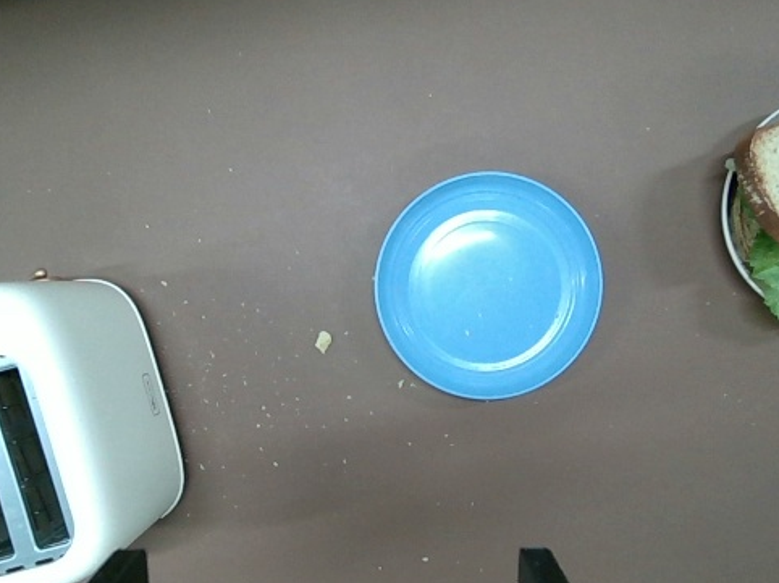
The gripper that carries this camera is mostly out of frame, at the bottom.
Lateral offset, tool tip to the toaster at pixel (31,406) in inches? Left 8.9 inches
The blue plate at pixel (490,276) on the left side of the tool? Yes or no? No
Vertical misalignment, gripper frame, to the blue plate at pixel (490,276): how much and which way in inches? Up 2.8 inches
